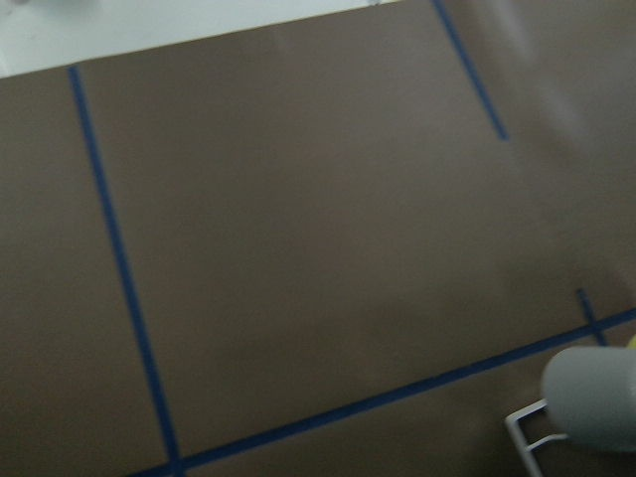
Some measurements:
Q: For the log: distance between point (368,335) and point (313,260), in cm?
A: Roughly 7.6 cm.
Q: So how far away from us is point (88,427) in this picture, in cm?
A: Roughly 35.9 cm.
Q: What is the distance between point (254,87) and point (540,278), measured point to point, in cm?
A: Roughly 29.3 cm.
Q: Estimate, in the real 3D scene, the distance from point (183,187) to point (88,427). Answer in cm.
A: Roughly 20.4 cm.
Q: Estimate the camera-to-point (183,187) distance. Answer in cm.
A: Roughly 38.7 cm.
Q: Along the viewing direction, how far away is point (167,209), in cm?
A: Roughly 38.4 cm.
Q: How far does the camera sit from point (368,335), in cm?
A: Roughly 37.8 cm.
